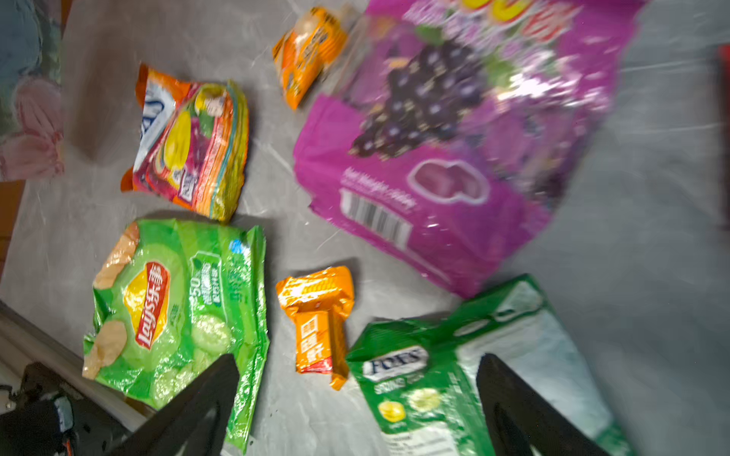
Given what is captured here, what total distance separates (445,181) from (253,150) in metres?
0.203

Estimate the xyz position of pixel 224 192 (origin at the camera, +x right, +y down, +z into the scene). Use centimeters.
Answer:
(-12.4, -2.7, 24.1)

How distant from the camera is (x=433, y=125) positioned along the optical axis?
0.472 feet

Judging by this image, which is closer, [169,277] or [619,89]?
[619,89]

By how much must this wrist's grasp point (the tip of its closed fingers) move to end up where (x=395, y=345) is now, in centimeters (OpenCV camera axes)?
(2.6, 2.8, 8.0)

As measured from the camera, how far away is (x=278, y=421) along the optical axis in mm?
215

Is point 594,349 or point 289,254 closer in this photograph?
point 594,349

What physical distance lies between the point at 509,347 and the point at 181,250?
11.02 inches

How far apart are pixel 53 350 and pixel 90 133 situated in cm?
28.1

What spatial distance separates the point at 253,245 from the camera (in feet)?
0.699

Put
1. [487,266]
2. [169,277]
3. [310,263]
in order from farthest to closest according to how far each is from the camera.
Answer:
[169,277] → [310,263] → [487,266]

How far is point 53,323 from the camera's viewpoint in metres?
0.347

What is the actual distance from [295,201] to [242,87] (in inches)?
5.55

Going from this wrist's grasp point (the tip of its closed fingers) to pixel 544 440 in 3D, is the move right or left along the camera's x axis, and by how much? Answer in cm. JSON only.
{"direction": "right", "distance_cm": 4.6}

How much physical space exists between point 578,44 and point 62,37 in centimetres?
71.9

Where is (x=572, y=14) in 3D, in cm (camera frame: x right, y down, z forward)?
(9.9, -8.9, 11.7)

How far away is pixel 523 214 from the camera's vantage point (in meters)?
0.129

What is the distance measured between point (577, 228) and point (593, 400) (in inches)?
3.45

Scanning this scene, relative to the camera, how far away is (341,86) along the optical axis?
0.155 meters

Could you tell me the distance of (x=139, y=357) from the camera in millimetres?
261

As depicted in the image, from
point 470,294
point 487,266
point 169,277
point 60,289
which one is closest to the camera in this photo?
point 487,266

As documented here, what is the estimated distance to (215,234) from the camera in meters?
0.230

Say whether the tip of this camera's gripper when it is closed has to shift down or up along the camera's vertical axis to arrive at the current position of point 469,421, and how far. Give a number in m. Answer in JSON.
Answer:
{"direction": "down", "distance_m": 0.051}

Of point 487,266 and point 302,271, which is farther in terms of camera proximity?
point 302,271

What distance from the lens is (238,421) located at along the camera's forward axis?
0.215 meters

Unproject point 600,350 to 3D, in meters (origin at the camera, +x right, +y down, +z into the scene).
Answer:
(0.142, 0.069, 0.149)

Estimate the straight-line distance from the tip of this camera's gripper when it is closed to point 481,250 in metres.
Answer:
0.074
